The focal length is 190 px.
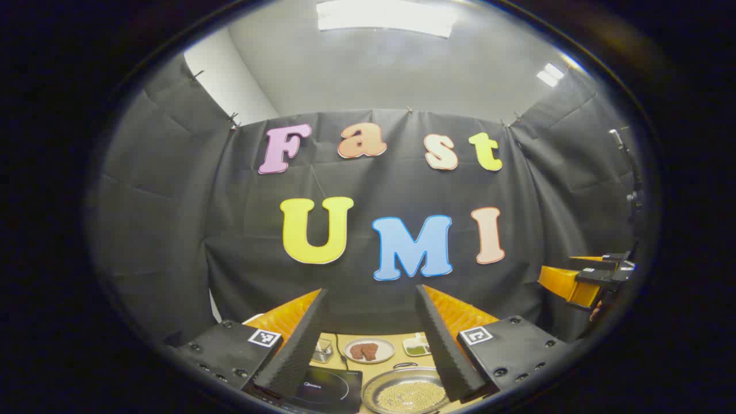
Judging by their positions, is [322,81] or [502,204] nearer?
[502,204]

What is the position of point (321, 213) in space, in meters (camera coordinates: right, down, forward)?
(-0.222, 0.020, 0.870)

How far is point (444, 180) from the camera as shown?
2.974 feet

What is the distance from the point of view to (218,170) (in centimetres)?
85.6

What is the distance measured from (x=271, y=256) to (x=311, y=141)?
29.73 inches

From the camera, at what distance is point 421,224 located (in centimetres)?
86.1

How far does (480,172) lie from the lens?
914mm

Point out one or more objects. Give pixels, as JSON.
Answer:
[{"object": "pot", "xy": [405, 392]}, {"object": "induction cooktop", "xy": [325, 388]}, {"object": "thin loop handle", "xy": [405, 364]}]

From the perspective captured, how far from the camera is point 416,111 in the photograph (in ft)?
3.31

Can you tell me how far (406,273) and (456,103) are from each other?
8.742ft

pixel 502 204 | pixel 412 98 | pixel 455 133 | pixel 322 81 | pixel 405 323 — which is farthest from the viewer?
pixel 412 98

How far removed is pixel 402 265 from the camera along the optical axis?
32.46 inches

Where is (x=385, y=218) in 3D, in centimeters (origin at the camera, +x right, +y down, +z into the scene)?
(8.5, 4.4, 86.5)

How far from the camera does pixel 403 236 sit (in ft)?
2.77

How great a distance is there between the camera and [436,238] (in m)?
0.84

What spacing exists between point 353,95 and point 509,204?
248.5 cm

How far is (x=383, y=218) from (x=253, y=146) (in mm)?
953
